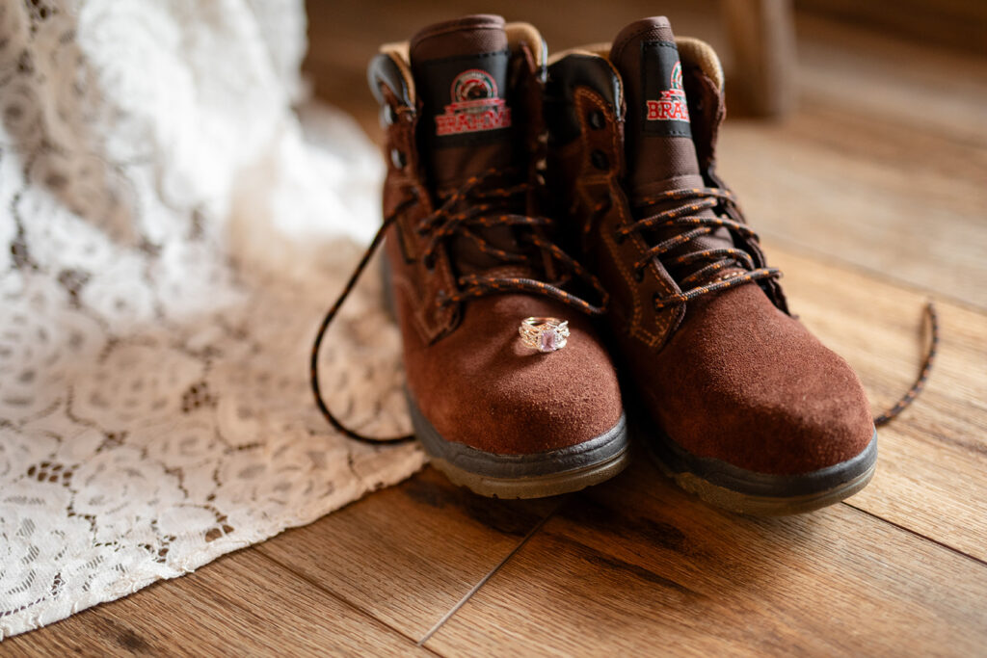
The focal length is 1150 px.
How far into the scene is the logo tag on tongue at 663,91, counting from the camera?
About 58.5 centimetres.
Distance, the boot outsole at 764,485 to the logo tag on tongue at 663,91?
About 20.4 centimetres.
